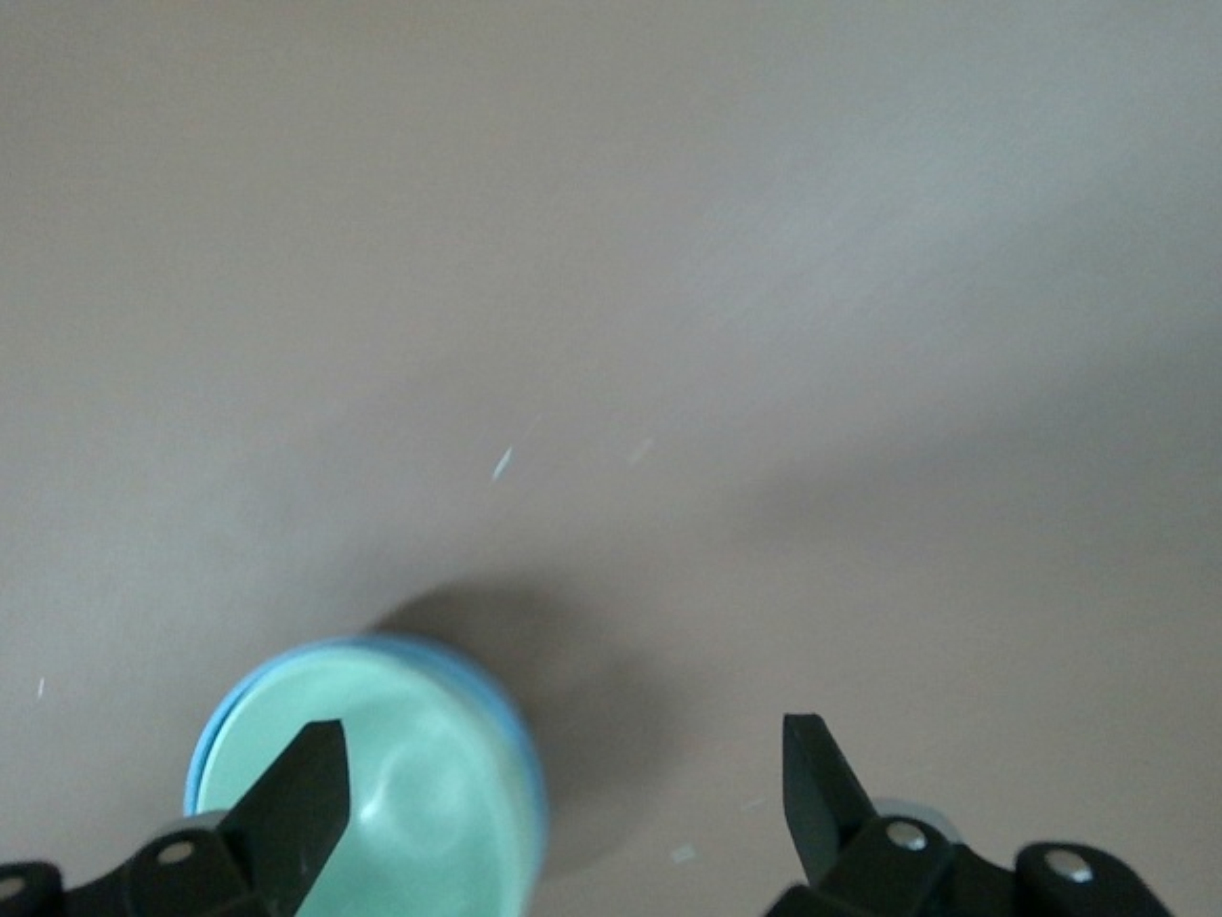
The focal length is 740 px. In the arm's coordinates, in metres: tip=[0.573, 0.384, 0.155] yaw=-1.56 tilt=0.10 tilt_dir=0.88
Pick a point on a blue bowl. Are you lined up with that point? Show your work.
Blue bowl: pixel (510, 749)
Going straight down, the gripper lands at: (613, 585)
Offset right in the image ≈ -0.037 m
Offset up in the image ≈ -0.054 m
Image right, in the arm's axes = (cos(yaw), sin(yaw)) = (cos(-1.56), sin(-1.56)) = (0.011, -1.000)
Image up, in the arm's axes = (-sin(yaw), cos(yaw)) = (1.000, 0.011)
Move = offset right × image right + offset up × image up = -0.037 × (0.011, -1.000) + (-0.054) × (1.000, 0.011) = (-0.054, 0.036) m
New position = tip + move = (0.573, 0.384) + (-0.054, 0.036) = (0.519, 0.420) m
Length of the move = √((-0.054)² + 0.036²) = 0.065 m
Lined up (within 0.02 m)? 0.065 ≥ 0.02, so no
